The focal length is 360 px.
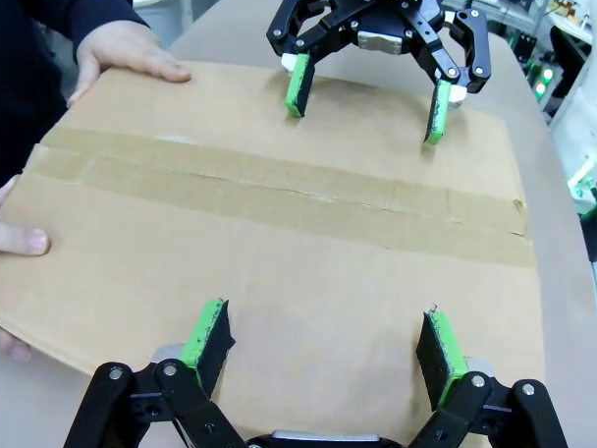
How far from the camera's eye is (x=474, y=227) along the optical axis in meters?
0.178

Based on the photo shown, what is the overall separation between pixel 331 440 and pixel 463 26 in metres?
0.250

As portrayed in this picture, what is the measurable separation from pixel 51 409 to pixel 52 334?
0.131 meters

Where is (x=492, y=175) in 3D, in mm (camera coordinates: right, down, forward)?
(125, -32, 206)

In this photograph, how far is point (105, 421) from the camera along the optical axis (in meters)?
0.070

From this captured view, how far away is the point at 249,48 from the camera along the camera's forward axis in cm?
48.2

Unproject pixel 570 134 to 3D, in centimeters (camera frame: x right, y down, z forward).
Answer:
(47.1, -15.7, 47.6)

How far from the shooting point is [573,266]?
0.956 feet

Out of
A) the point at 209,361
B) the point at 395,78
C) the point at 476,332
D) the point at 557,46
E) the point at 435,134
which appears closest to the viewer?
the point at 209,361

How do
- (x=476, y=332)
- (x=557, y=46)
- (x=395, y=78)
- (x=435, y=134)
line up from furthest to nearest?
(x=557, y=46) → (x=395, y=78) → (x=435, y=134) → (x=476, y=332)

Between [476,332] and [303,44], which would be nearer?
[476,332]

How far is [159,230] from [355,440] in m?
0.144

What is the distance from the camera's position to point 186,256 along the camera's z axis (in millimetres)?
171

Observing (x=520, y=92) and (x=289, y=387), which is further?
(x=520, y=92)

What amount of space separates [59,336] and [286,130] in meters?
0.180

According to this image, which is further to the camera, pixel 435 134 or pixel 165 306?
pixel 435 134

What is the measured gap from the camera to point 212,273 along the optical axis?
166 millimetres

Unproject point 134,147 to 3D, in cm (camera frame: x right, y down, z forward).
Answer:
(-10.8, -5.0, 21.4)

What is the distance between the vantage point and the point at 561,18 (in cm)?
108.3

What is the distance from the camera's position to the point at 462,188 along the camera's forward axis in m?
0.195

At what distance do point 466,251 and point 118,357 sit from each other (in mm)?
176

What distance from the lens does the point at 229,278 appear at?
165mm

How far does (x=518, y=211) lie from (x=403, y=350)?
4.81 inches
